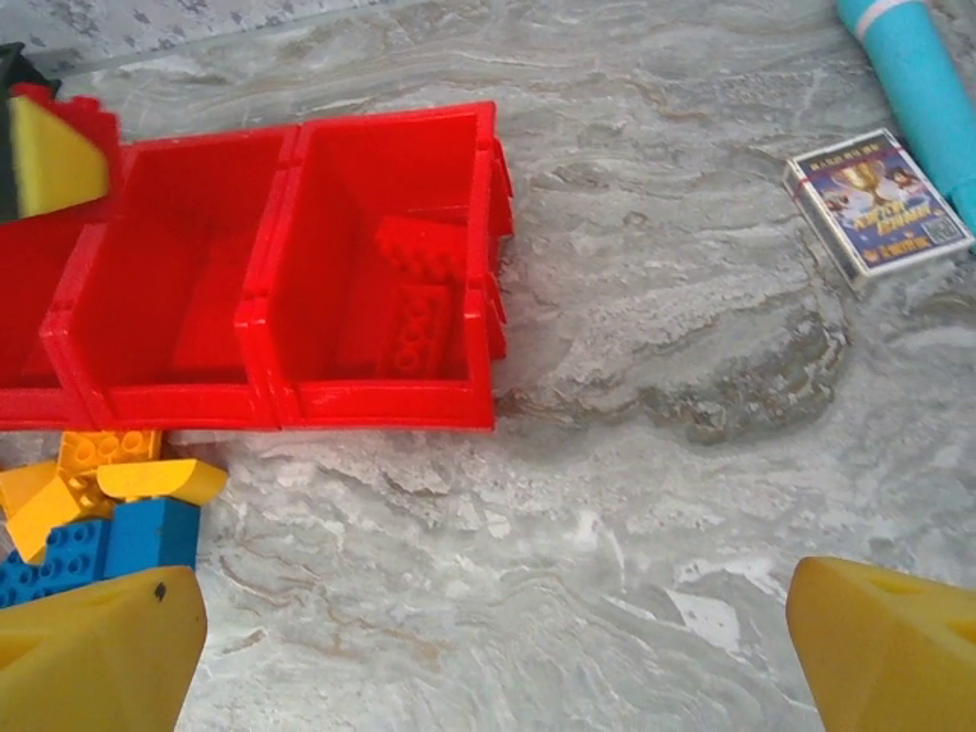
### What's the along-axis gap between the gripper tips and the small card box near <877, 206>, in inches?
Approx. 10.4 in

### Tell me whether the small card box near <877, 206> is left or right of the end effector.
Right

